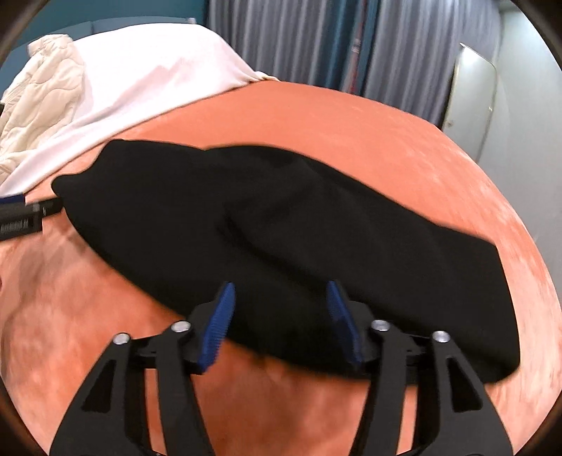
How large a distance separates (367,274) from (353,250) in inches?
1.01

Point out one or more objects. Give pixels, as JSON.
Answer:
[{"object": "white panel", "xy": [471, 102]}]

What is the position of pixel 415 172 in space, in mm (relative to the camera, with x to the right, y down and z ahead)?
(279, -116, 371)

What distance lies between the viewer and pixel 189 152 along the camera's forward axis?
0.861 feet

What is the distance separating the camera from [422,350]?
0.06 m

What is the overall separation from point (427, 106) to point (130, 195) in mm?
2116

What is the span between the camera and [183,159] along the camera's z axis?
25.0 cm

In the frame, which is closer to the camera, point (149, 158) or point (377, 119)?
point (149, 158)

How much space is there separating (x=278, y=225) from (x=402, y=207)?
15.5 centimetres

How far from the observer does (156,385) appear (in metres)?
0.09

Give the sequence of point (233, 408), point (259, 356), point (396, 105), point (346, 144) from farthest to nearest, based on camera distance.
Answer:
point (396, 105)
point (346, 144)
point (259, 356)
point (233, 408)

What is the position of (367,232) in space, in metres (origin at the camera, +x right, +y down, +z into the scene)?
(0.086, 0.004, 0.198)

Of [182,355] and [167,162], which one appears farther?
[167,162]

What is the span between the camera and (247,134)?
0.39m

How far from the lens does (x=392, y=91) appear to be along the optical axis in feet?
4.55

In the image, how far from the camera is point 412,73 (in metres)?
1.20

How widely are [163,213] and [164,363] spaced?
0.530 feet

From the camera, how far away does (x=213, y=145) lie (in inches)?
13.57
